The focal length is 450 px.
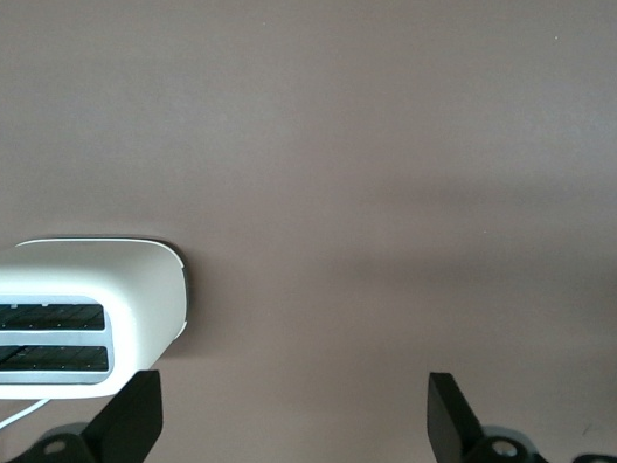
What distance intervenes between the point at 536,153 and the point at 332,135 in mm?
253

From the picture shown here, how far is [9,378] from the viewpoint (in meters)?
0.447

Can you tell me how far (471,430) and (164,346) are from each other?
1.493 ft

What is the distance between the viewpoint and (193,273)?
58.5 cm

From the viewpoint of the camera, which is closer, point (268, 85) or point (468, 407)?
point (468, 407)

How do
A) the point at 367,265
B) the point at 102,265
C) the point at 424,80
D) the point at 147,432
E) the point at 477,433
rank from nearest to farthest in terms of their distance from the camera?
the point at 477,433 < the point at 147,432 < the point at 102,265 < the point at 424,80 < the point at 367,265

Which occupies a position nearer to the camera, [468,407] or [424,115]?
[468,407]

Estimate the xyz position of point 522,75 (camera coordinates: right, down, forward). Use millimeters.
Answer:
(258, -187, 531)

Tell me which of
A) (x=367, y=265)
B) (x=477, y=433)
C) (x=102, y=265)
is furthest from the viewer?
(x=367, y=265)

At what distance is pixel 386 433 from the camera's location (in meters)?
0.616

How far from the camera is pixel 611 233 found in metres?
0.560

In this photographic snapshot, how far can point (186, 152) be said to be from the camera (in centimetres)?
55.8

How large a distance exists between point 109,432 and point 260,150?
1.519 ft

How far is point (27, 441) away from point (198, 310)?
310 millimetres

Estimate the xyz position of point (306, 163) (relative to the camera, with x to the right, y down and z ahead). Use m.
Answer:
(-0.002, -0.084, 0.556)

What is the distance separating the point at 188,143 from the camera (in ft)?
1.825

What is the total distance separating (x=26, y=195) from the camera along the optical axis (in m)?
0.573

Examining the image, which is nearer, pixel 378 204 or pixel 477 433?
pixel 477 433

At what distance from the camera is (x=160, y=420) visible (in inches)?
6.17

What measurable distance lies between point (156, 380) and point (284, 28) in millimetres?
476

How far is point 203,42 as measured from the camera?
535mm

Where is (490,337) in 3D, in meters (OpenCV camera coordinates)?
(0.240, 0.139, 0.588)

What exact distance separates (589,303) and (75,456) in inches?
24.93
